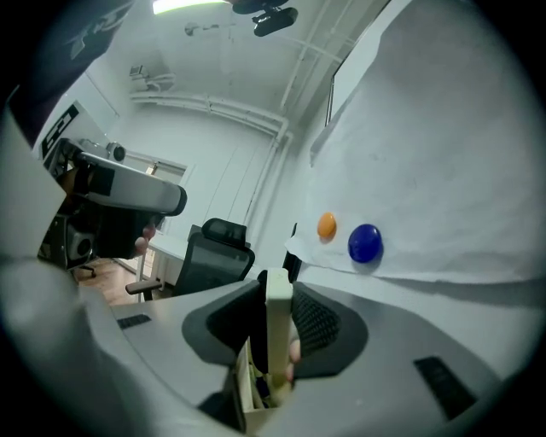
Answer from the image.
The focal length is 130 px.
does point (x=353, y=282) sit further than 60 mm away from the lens Yes.
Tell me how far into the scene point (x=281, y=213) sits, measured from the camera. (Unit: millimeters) ~1815 mm.
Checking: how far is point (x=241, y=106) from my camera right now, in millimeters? ~1519 mm.
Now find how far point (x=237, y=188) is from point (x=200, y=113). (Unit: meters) ~1.684 m.
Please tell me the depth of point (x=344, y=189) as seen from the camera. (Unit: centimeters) ~13.0 cm.
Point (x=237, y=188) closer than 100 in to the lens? Yes.
